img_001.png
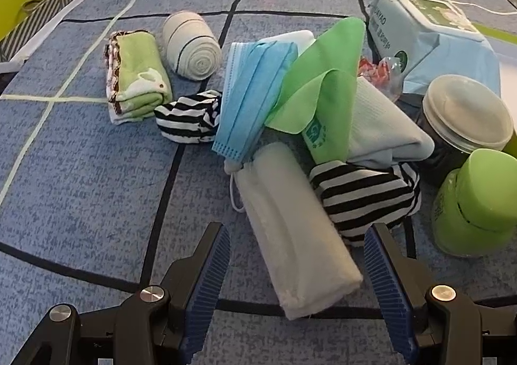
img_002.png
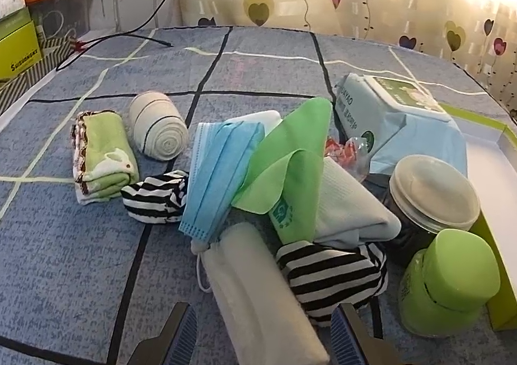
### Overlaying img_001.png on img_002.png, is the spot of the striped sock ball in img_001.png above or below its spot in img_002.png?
above

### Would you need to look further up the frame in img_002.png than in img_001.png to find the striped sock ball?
no

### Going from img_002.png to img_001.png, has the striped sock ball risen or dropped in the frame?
risen

